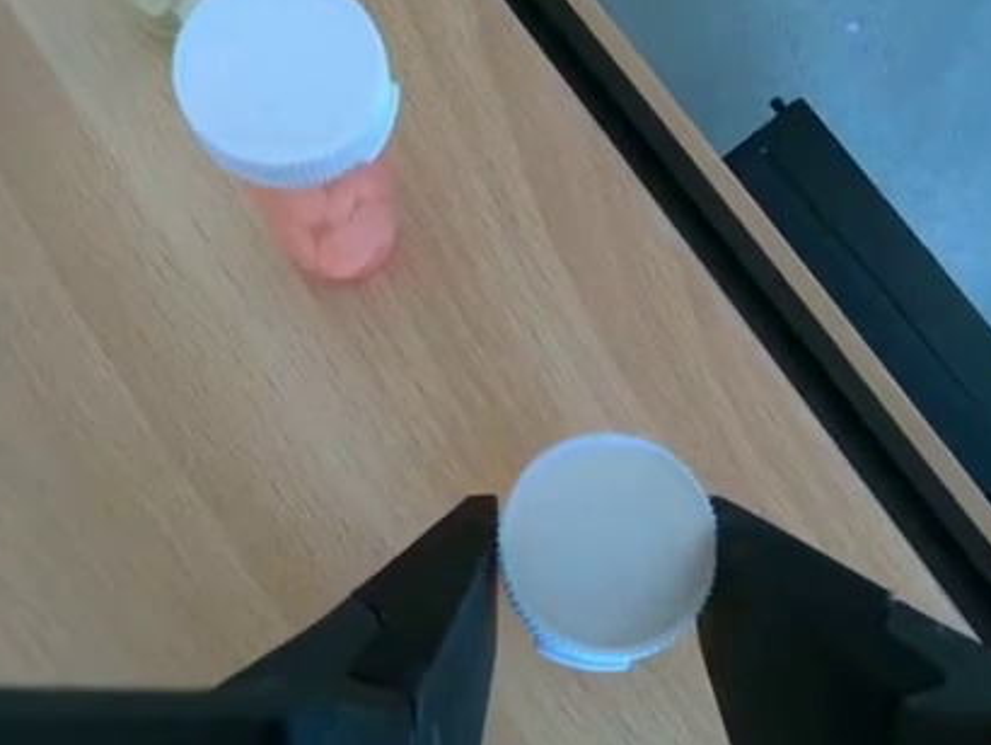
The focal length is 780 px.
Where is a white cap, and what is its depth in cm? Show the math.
Location: (286, 88)
Edges: (190, 123), (378, 34)
Size in pixels = sqrt((378 - 190)**2 + (123 - 34)**2) = 208 px
Real size ~ 2.6 cm
Depth = focal length * real size / size in pixels = 780 * 2.6 / 208 = 9.8 cm
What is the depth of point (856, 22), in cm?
106.6
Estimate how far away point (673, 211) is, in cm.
18.6
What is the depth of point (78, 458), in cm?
14.6
